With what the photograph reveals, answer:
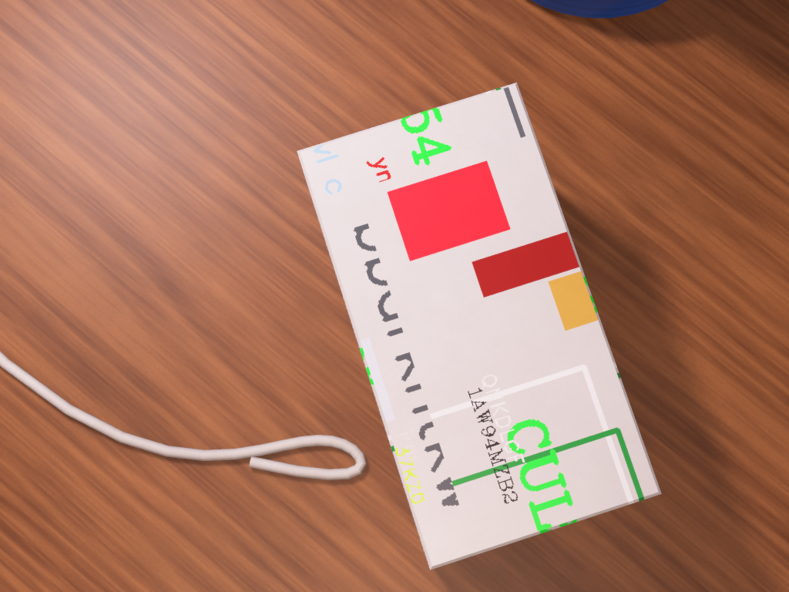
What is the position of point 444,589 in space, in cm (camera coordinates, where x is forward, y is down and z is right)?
(41.1, 9.8, 1.7)

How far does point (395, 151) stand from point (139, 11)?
14.1 centimetres

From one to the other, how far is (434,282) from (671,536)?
13.3 cm

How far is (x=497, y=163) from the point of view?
35.6cm

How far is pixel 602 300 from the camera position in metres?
0.426

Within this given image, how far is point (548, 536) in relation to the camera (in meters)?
0.413

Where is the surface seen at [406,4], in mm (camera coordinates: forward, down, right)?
(444, -106, 4)

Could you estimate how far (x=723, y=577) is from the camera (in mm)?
411

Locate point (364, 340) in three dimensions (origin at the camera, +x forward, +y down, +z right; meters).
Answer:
(0.348, 0.013, -0.009)

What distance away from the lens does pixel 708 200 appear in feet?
1.416

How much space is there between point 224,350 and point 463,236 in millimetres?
112

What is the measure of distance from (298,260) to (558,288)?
0.113 m

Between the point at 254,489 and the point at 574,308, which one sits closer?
the point at 574,308

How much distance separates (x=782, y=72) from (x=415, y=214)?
167mm

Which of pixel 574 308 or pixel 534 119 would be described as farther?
pixel 534 119

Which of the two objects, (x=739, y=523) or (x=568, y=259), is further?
(x=739, y=523)

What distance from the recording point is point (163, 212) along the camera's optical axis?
1.419 ft

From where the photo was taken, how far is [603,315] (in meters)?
0.425

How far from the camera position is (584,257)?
42.9cm

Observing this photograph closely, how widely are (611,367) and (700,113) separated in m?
0.133

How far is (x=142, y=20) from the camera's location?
44.4cm
